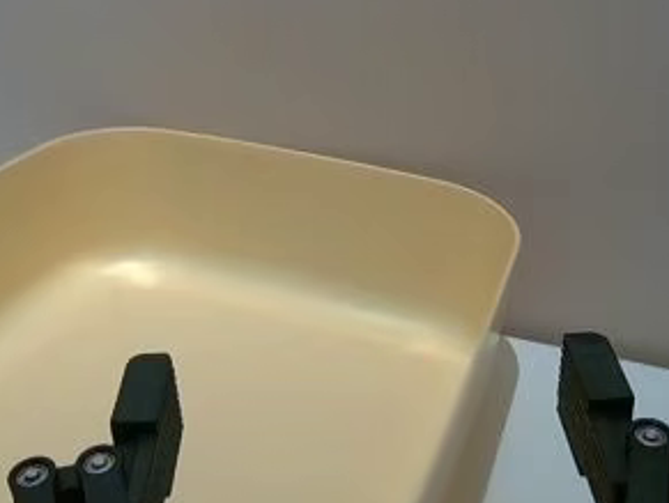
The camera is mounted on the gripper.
**Report the depth value at the spot at pixel (173, 8). Reply in plain English.**
Close to 44.0 cm.

**Is the camera closer to the spot at pixel (270, 421) than to the spot at pixel (106, 122)? Answer yes or no.**
Yes

**Give me the depth of the spot at pixel (150, 324). Reply in plain English.**
It's 46.4 cm away.

**How far from the camera would you say the spot at pixel (451, 56) is? Reply in plain English.**
Estimated at 40.2 cm.

**If you stretched a string from the spot at pixel (106, 122) straight to the spot at pixel (173, 8), how long would it be? Reply in plain English.**
~8.6 cm

**Estimate the distance between the camera and the spot at pixel (527, 136). Reply in plain English.**
Depth: 40.9 cm.

**What is the depth value of the spot at pixel (520, 297)? Reply in plain English.**
Approximately 45.6 cm.

